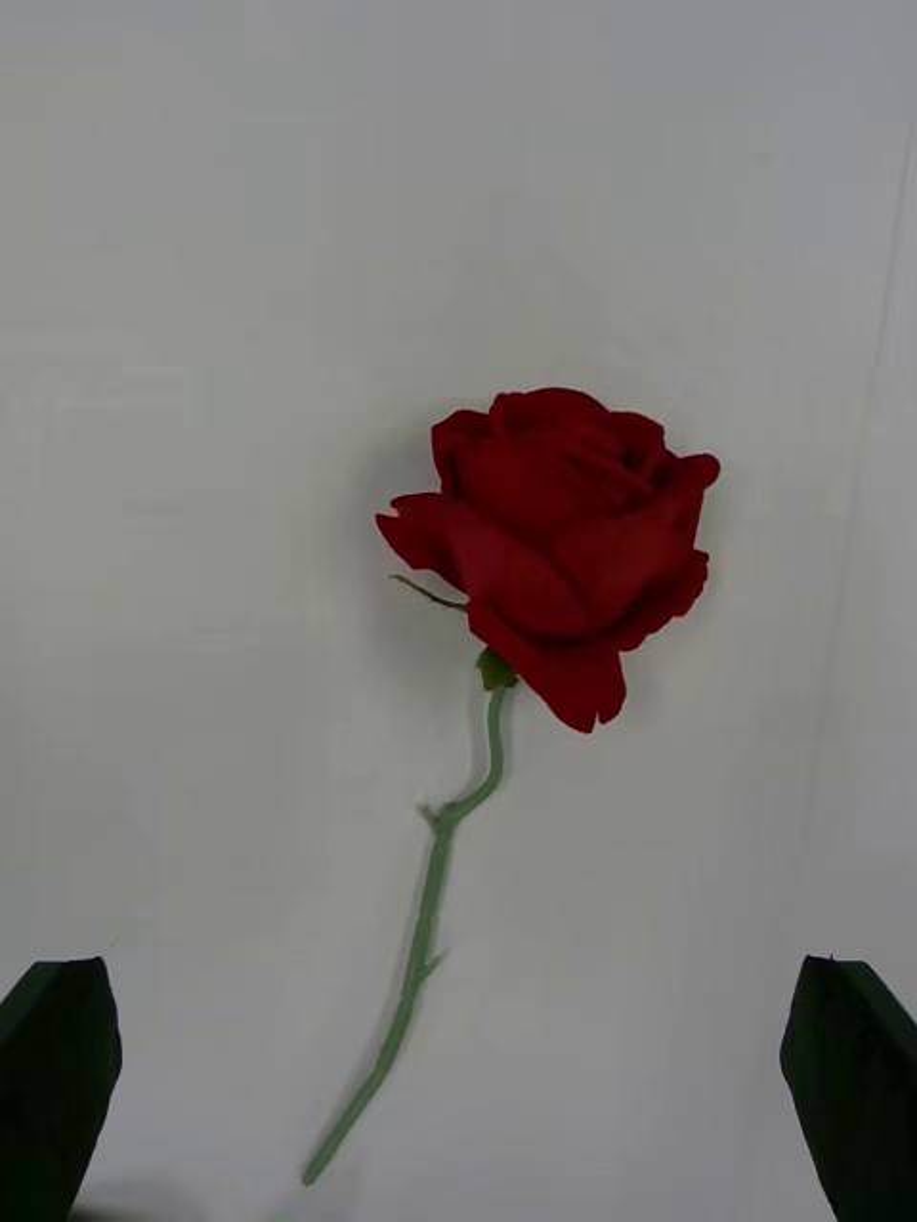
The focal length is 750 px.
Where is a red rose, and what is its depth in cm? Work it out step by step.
Pixel: (558, 537)
Edge pixels: (432, 447), (677, 616)
Apparent span = sqrt((677 - 432)^2 + (616 - 447)^2) = 298 px
Physical span ≈ 8.3 cm
Depth = focal length * physical span / apparent span = 750 * 8.3 / 298 = 20.9 cm
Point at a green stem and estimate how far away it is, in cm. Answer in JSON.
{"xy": [444, 829], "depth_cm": 26.5}
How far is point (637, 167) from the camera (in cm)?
22.1
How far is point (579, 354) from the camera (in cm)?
23.2
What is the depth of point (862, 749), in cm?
26.5
